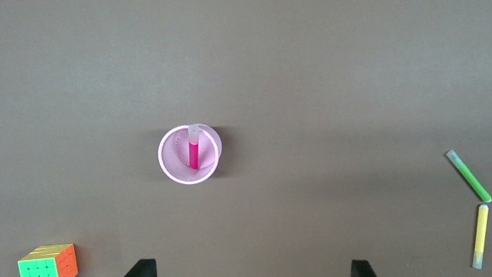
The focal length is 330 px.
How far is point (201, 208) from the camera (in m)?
0.61
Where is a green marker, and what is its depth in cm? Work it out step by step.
Position in the image: (468, 176)
Edges: (448, 150), (489, 201)
Size in pixels = sqrt((489 - 448)^2 + (201 - 150)^2) = 65 px
Physical size: about 13.1 cm
Distance = focal length * physical size / size in pixels = 330 * 13.1 / 65 = 66.5 cm
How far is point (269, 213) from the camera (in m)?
0.62
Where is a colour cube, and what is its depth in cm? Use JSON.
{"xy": [48, 268], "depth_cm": 54.1}
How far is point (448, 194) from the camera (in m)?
0.64
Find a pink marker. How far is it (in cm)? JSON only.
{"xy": [194, 152], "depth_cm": 52.5}
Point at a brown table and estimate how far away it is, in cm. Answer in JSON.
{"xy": [340, 49], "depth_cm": 58.3}
